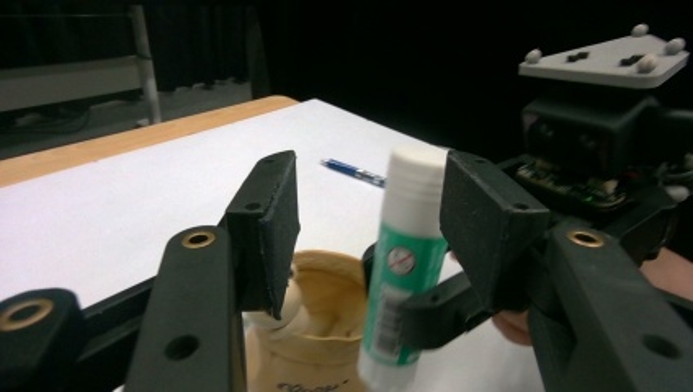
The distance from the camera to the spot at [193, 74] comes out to 2.38 metres.
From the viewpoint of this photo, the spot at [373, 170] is 0.49 metres away.
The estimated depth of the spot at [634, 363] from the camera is 0.05 metres.
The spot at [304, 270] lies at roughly 0.24 metres from the camera.
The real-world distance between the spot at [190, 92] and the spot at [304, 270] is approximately 2.49 metres.
